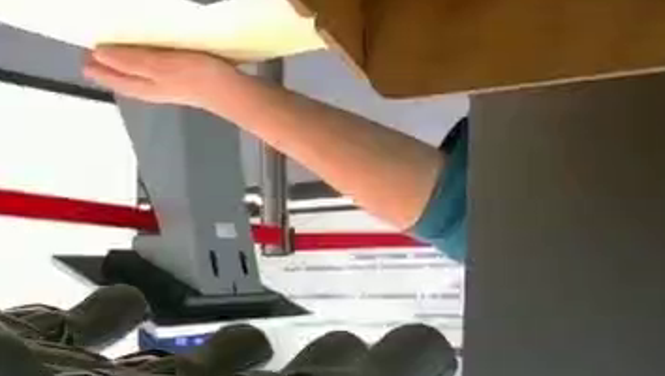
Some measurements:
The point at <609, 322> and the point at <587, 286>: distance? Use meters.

0.013

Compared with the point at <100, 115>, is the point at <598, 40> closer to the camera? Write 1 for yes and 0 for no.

1

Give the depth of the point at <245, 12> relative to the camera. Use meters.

0.598

